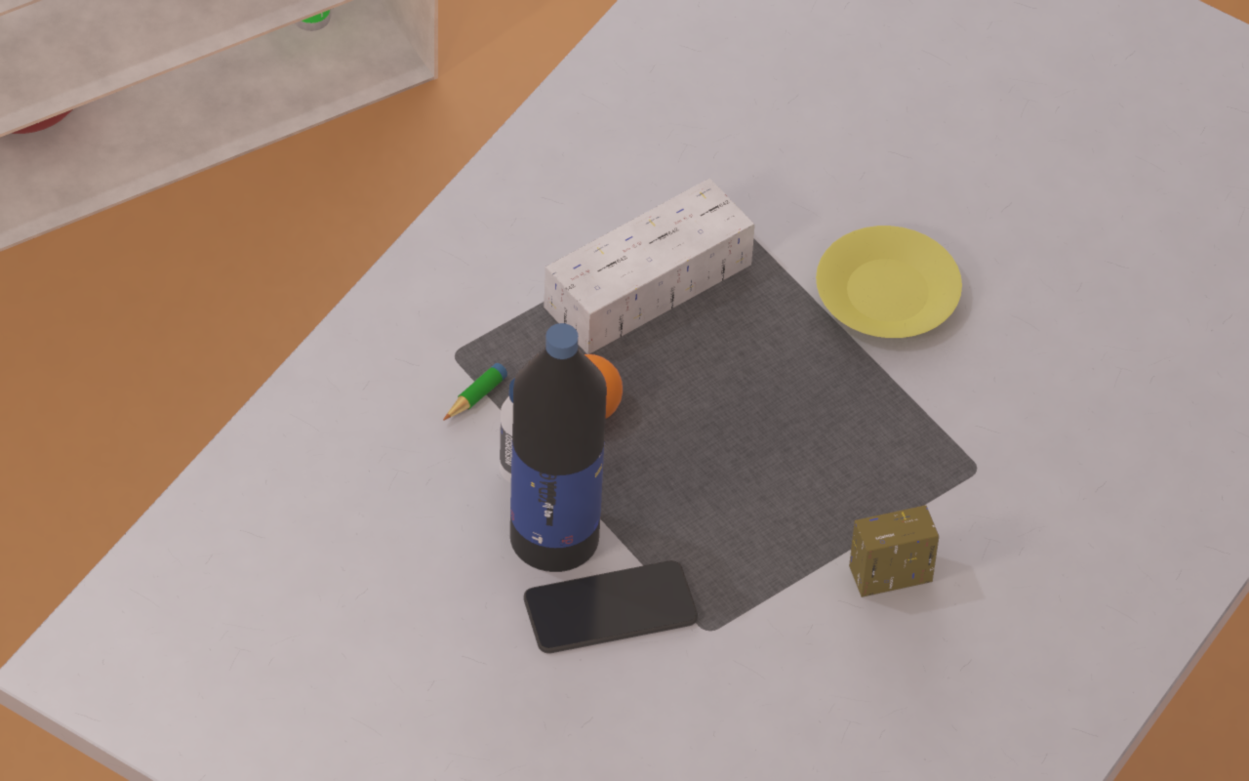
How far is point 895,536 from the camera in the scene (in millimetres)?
4383

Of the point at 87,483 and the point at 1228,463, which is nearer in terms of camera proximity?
the point at 1228,463

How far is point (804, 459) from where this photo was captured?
453.4cm

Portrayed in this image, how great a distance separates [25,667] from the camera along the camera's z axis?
4.346 metres

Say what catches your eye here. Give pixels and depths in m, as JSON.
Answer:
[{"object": "marker", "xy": [478, 390], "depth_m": 4.553}, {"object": "box", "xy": [649, 265], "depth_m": 4.598}]

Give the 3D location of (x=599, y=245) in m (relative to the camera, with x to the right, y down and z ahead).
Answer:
(-0.025, -0.147, 4.612)

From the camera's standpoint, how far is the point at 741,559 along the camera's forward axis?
4.454 meters

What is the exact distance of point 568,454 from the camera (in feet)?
14.080

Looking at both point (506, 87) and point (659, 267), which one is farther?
point (506, 87)

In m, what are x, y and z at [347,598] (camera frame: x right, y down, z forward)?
(-0.268, 0.202, 4.409)

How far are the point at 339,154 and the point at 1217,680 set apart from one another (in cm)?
132.1

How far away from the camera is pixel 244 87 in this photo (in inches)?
230.72

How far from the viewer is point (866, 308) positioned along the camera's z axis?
4.653 meters

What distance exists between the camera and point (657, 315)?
4639 millimetres

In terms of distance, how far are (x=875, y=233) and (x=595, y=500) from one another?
50.5 cm

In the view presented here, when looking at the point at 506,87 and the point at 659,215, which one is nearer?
the point at 659,215

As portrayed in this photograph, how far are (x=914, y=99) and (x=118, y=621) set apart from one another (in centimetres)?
106.1

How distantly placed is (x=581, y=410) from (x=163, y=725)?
0.499 m
